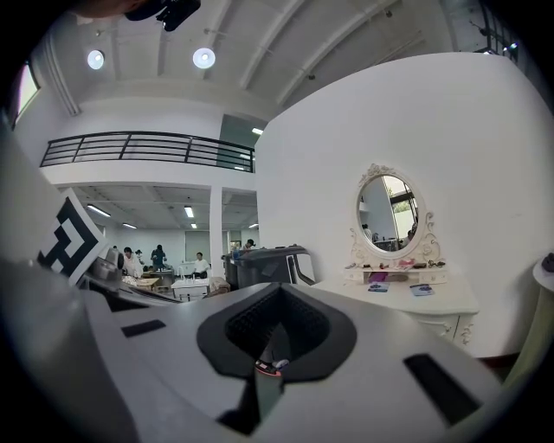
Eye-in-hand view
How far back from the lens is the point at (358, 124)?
Roughly 89.2cm.
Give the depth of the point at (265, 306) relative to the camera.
The depth is 7.7cm.
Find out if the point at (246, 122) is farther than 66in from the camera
Yes.
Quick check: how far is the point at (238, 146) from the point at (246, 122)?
Looks like 121.2cm.
